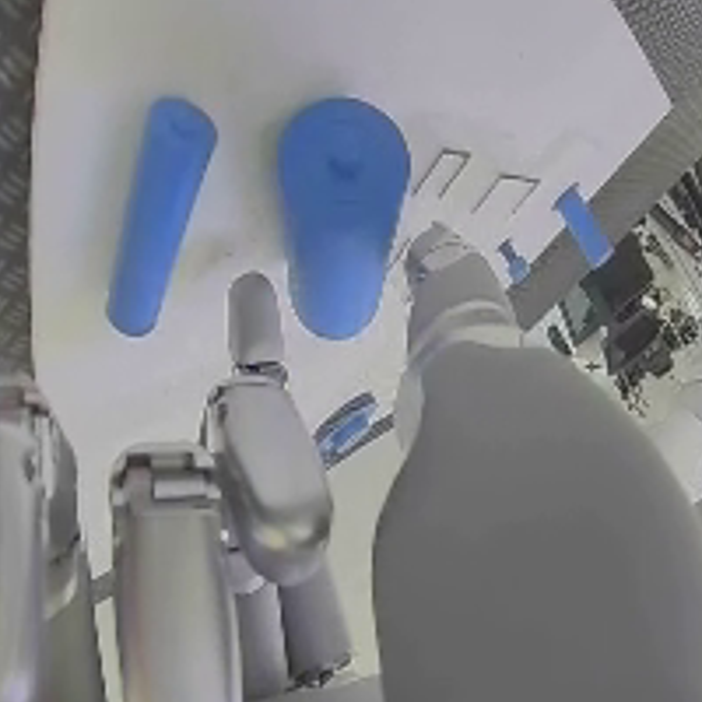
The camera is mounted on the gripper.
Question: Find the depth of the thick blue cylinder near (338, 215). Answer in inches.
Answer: 4.4 in

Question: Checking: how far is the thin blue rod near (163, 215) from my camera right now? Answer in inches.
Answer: 3.7 in

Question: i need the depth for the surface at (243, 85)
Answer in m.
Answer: 0.103 m

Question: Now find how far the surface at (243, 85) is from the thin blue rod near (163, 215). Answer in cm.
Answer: 3.1 cm

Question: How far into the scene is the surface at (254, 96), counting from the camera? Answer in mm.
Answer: 107 mm

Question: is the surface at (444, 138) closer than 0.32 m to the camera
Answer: yes

